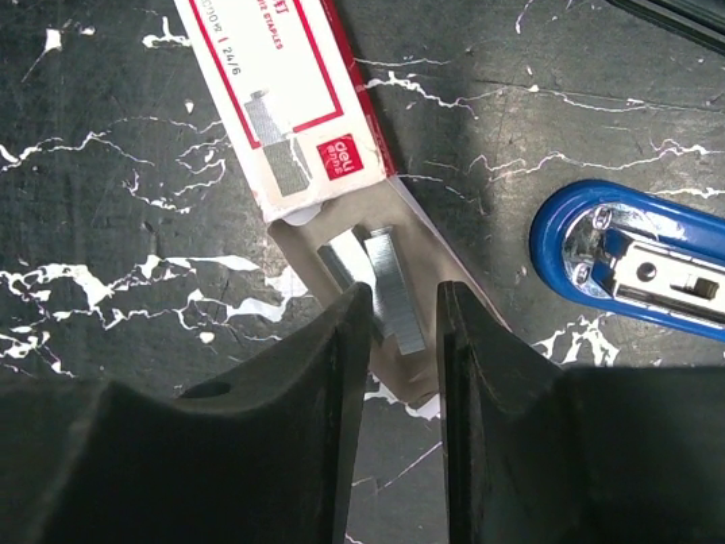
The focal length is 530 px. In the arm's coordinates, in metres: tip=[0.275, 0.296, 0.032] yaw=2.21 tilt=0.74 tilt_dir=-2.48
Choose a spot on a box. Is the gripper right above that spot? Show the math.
Box: at (257, 10)
Going straight down, the gripper lands at: (405, 283)
Gap right in the picture ≈ -0.037 m
Gap up in the picture ≈ 0.074 m
Picture right, in the arm's axes = (cos(yaw), sin(yaw)) = (cos(2.21), sin(2.21)) = (-0.597, 0.803)
Picture up, in the arm's axes = (-sin(yaw), cos(yaw)) = (-0.803, -0.597)
Move = gap right × picture right + gap up × picture up = -0.037 × (-0.597, 0.803) + 0.074 × (-0.803, -0.597) = (-0.037, -0.074) m
Target = tip + move = (0.275, 0.296) + (-0.037, -0.074) = (0.238, 0.222) m
Length of the move = √((-0.037)² + (-0.074)²) = 0.083 m
Lined up (within 0.02 m)? 0.083 ≥ 0.02, so no
